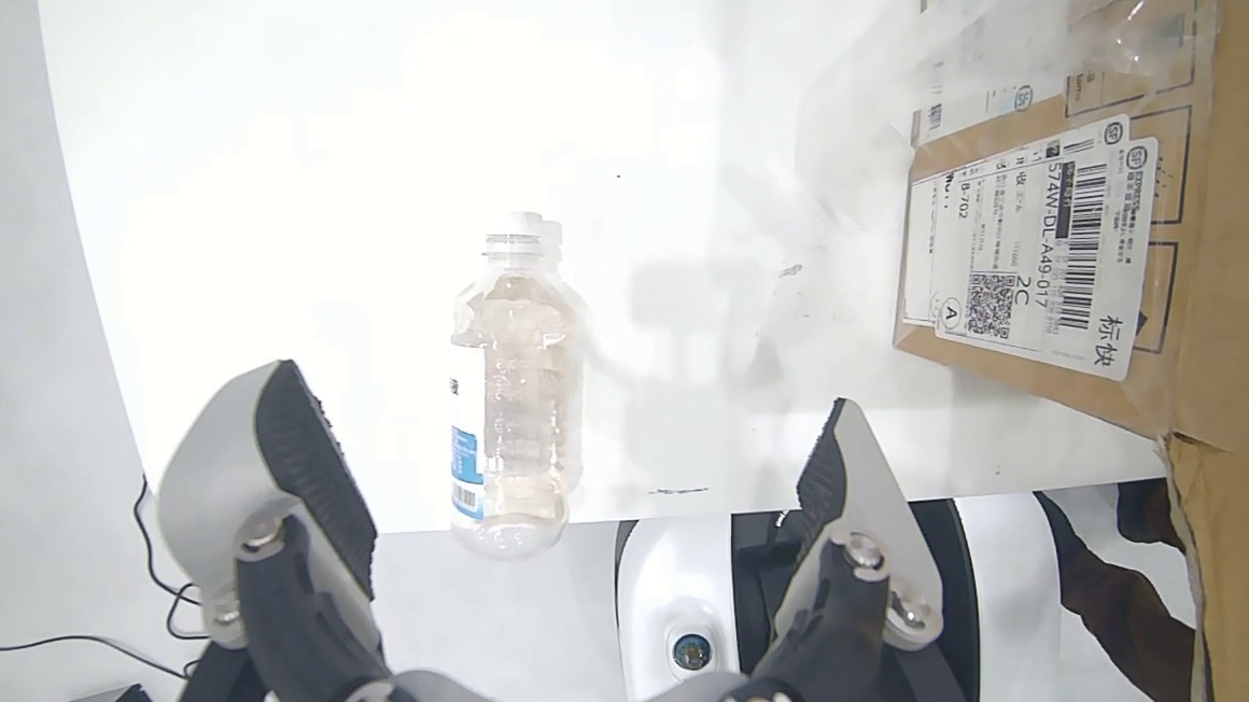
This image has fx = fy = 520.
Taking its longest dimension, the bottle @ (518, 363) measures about 190 millimeters.
